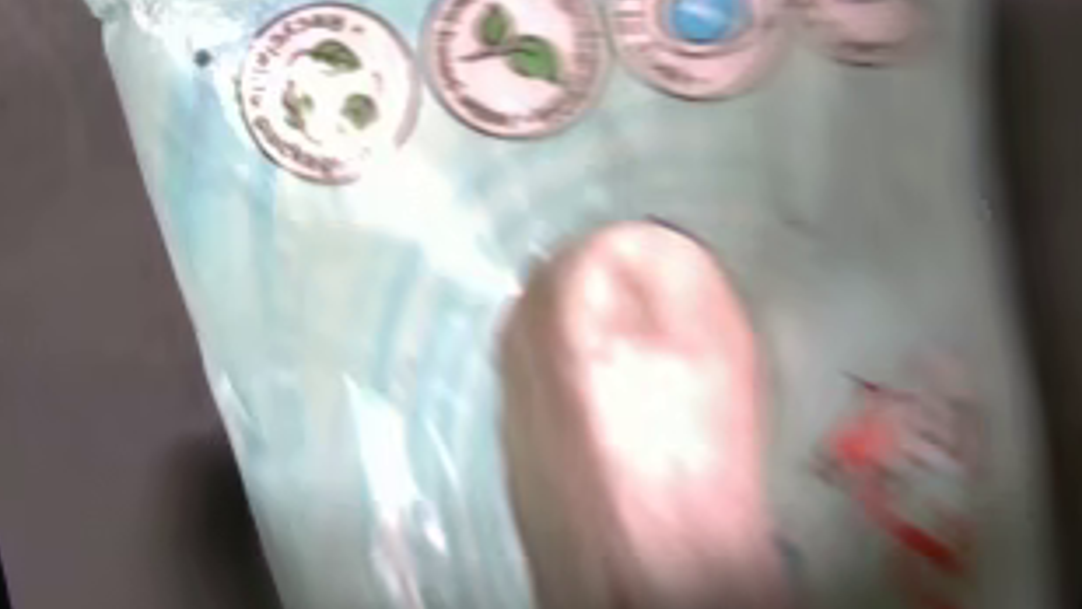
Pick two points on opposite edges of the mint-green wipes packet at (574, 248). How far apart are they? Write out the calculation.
Physical size ≈ 8.6 cm
Edge pixels: (181, 275), (995, 221)
Size in the image = √((995 − 181)² + (275 − 221)²) = 816 px
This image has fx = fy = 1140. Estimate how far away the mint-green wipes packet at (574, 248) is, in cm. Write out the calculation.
Depth = focal length × physical size / size in the image = 1140 × 8.6 / 816 = 12.0 cm
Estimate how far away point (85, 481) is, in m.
0.119
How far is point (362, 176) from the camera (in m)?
0.113
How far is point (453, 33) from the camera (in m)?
0.112
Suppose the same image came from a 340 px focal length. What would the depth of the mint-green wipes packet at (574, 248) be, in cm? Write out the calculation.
Depth = focal length × physical size / size in the image = 340 × 8.6 / 816 = 3.6 cm
